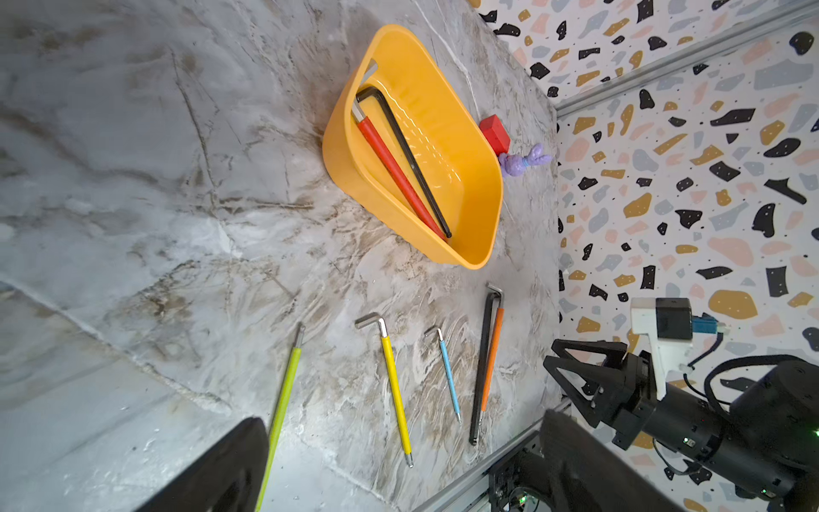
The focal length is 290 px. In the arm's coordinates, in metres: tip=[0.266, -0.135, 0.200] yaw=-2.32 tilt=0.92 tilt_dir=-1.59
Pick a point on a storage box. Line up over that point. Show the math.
Storage box: pixel (341, 150)
Where the gripper would land: (239, 351)
Gap right in the image: about 0.057 m
Gap up in the image: about 0.156 m
Image right, in the arm's axes = (cos(yaw), sin(yaw)) = (cos(-2.32), sin(-2.32)) = (-0.681, -0.732)
Image up, in the arm's axes = (-sin(yaw), cos(yaw)) = (0.732, -0.681)
Move = gap right * image right + gap up * image up = 0.057 * (-0.681, -0.732) + 0.156 * (0.732, -0.681) = (0.075, -0.148) m
New position = tip + move = (0.266, -0.135) + (0.075, -0.148) = (0.341, -0.283) m
Distance to move = sqrt(0.075^2 + (-0.148)^2) = 0.166 m
Already lined up (within 0.02 m)? 0.166 >= 0.02, so no
